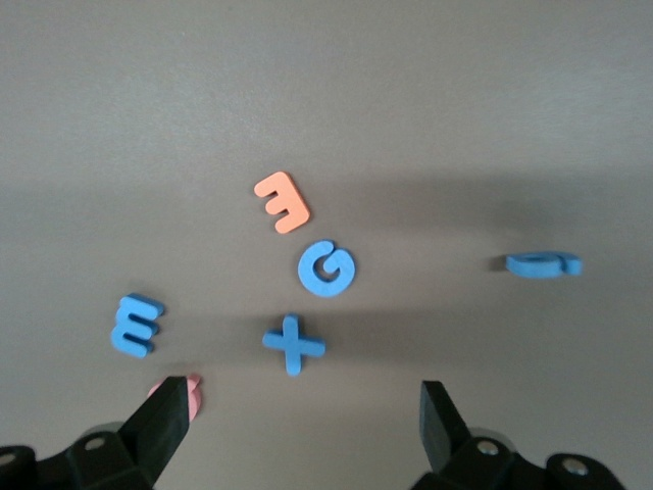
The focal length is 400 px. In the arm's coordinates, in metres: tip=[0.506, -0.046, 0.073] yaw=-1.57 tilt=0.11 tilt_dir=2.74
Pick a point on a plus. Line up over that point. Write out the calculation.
Plus: at (293, 343)
Where the gripper would land: (318, 325)
Offset right in the image: about -0.016 m
Offset up in the image: about -0.009 m
Image right, in the arm's axes = (cos(yaw), sin(yaw)) = (cos(-1.57), sin(-1.57)) = (0.001, -1.000)
Image up, in the arm's axes = (-sin(yaw), cos(yaw)) = (1.000, 0.001)
Move = offset right * image right + offset up * image up = -0.016 * (0.001, -1.000) + (-0.009) * (1.000, 0.001) = (-0.009, 0.016) m
New position = tip + move = (0.506, -0.046) + (-0.009, 0.016) = (0.497, -0.030) m
Length of the move = sqrt((-0.009)^2 + 0.016^2) = 0.018 m
Lined up before moving (within 0.02 m)? 0.018 < 0.02, so yes
